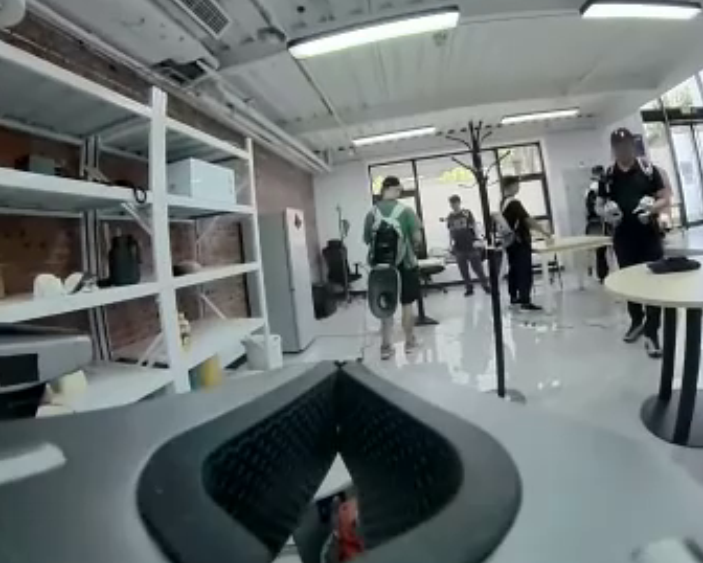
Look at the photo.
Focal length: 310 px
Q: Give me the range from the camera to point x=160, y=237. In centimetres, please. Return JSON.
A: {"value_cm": 131.4}
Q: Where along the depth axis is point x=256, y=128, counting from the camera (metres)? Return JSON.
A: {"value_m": 3.080}
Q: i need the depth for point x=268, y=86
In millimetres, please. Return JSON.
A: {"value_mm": 2936}
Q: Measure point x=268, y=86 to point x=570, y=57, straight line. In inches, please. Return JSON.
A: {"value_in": 134.4}
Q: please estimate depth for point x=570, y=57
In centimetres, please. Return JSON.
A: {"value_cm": 254.2}
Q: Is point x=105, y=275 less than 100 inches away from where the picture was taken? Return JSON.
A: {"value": true}
